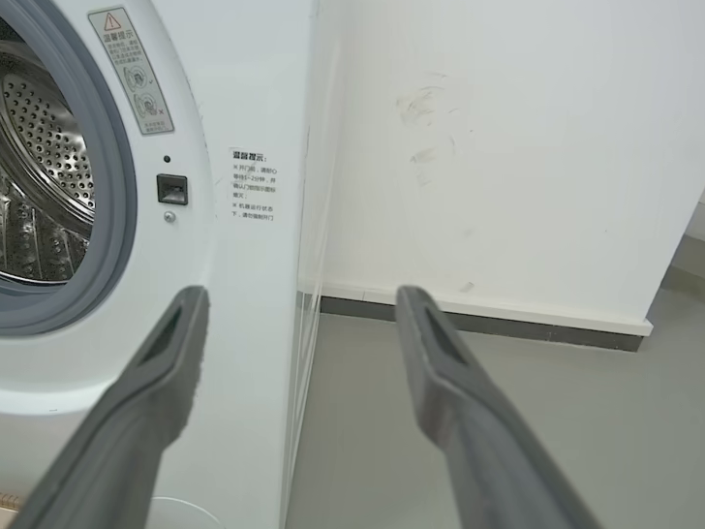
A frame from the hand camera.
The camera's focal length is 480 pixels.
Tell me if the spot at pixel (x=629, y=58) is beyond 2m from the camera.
no
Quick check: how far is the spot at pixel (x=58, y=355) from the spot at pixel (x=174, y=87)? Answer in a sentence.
I'd say 0.290m.
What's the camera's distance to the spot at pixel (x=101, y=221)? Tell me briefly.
Close to 0.352m.
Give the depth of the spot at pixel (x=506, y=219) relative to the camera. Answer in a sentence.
It's roughly 0.956m from the lens.
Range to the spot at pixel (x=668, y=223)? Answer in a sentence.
It's 0.937m away.
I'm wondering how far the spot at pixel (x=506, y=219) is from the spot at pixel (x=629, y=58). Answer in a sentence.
I'd say 0.321m.
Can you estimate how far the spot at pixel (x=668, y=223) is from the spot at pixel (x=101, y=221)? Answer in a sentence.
The distance is about 0.972m.
